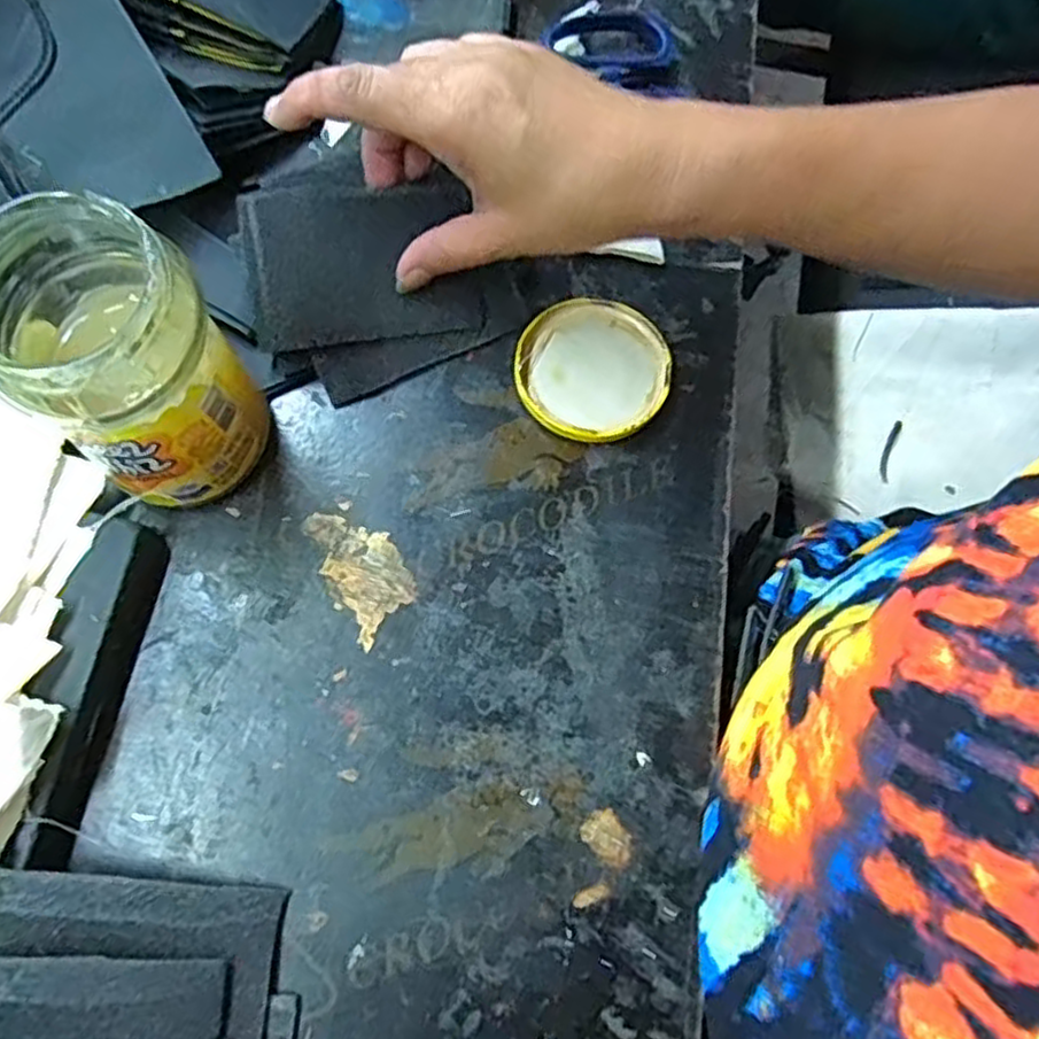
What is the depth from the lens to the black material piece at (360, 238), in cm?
37.1
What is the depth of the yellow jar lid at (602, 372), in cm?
38.3
